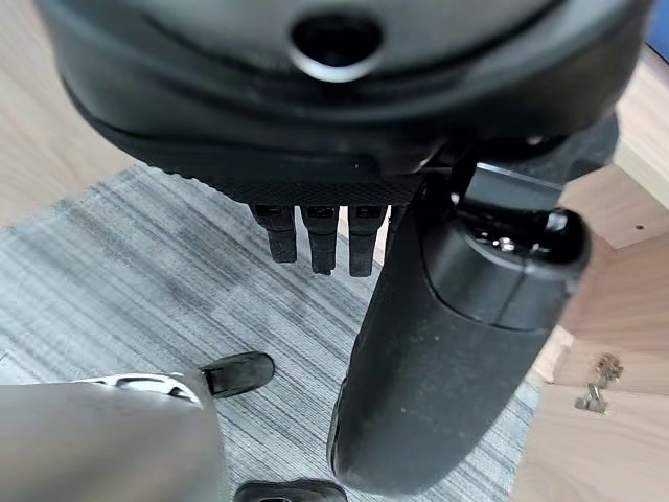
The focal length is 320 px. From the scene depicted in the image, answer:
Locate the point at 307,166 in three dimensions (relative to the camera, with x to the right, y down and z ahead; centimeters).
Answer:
(-0.8, -1.9, 6.3)

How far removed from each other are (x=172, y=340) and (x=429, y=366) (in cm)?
59.9

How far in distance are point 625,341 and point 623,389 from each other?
7.3cm

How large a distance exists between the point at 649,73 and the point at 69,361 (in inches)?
32.35

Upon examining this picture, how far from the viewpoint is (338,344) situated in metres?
0.607

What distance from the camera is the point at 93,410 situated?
0.183 meters

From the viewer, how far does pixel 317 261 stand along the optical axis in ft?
0.585

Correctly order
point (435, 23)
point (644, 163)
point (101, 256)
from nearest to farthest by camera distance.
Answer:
point (435, 23)
point (644, 163)
point (101, 256)

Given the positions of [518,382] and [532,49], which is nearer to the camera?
[532,49]

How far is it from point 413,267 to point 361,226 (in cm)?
8.3

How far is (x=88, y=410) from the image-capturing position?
18.1 centimetres

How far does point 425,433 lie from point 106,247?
0.657 metres

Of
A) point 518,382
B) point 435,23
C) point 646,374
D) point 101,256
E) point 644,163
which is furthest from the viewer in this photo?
point 101,256

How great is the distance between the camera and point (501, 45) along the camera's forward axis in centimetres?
4.2

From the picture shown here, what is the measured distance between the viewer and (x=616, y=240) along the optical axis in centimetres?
53.8

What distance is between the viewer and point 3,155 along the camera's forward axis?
360 mm

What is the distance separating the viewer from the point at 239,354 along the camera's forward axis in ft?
1.873

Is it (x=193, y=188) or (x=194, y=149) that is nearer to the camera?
(x=194, y=149)

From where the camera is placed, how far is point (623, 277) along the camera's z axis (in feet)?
1.748

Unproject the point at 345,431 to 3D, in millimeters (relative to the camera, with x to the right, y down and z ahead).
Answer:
(-1, 44, 84)

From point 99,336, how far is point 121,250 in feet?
0.486

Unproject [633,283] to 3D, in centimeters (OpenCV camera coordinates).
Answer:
(45.6, 3.3, 51.0)

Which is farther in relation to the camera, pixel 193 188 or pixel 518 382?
pixel 193 188
